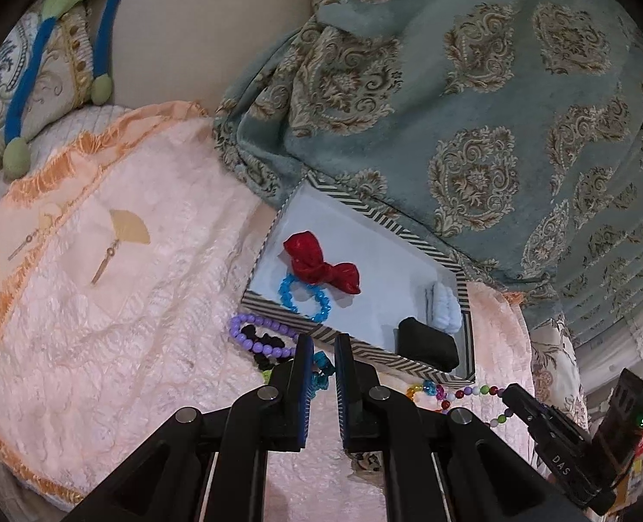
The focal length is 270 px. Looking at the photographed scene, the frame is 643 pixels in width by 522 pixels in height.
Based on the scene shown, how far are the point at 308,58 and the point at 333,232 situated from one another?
27.0cm

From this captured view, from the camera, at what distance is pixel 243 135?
0.378 metres

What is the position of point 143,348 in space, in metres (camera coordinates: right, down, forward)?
(-0.154, 0.074, 0.183)

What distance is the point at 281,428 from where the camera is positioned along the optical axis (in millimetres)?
64

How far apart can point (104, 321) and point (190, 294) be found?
0.308 ft

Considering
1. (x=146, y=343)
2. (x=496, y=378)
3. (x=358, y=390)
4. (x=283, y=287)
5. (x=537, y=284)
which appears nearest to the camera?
(x=358, y=390)

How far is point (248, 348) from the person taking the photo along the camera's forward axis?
8.66 inches

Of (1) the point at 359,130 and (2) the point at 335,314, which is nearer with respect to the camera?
(2) the point at 335,314

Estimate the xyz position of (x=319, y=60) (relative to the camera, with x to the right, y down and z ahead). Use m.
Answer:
(-0.005, -0.291, 0.303)

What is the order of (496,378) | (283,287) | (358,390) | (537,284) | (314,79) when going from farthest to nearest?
(537,284)
(496,378)
(314,79)
(283,287)
(358,390)

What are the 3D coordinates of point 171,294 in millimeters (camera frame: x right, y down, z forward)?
(-148, 32, 231)

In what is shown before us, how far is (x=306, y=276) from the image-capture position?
29.0cm

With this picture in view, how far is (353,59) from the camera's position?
1.068 feet

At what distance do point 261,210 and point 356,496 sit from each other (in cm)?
36.5

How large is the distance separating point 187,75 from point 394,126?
41.8cm

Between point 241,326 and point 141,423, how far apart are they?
5.25 inches

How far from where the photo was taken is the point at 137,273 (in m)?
0.227

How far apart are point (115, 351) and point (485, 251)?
62.5cm

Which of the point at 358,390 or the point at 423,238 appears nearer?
the point at 358,390

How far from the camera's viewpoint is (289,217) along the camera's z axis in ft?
1.179

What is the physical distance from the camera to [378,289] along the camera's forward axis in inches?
14.18

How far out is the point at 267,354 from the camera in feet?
0.736
